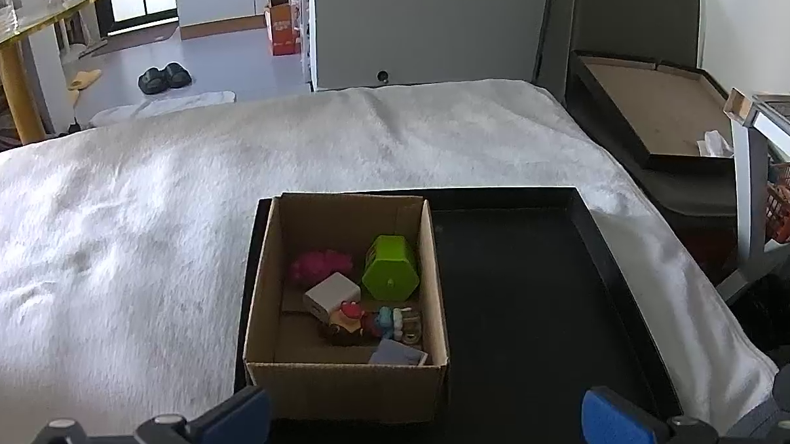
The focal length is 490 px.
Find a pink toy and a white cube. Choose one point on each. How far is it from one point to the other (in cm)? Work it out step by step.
Pink toy: pixel (312, 267), depth ~ 45.8 cm
White cube: pixel (331, 295), depth ~ 44.2 cm
Gap in the image plane ~ 3.3 cm
Depth gap = 45.8 - 44.2 = 1.6 cm
Distance = sqrt(gap in the image plane**2 + depth gap**2) = sqrt(3.3**2 + 1.6**2) = 3.7 cm
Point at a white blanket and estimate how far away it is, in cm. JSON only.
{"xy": [105, 230], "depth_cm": 54.2}
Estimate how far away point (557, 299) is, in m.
0.50
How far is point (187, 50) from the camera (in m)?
2.19
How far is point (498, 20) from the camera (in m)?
1.66
